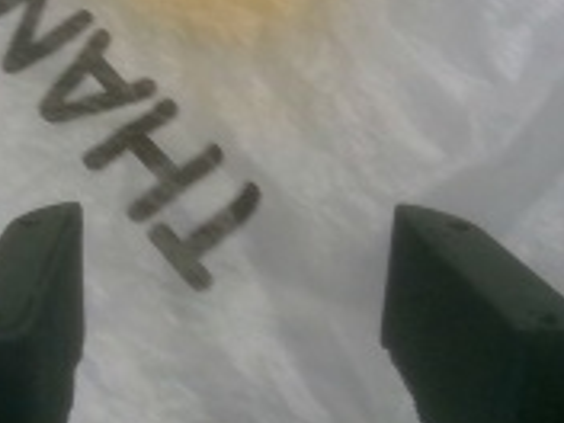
| bag in frame | Yes. |
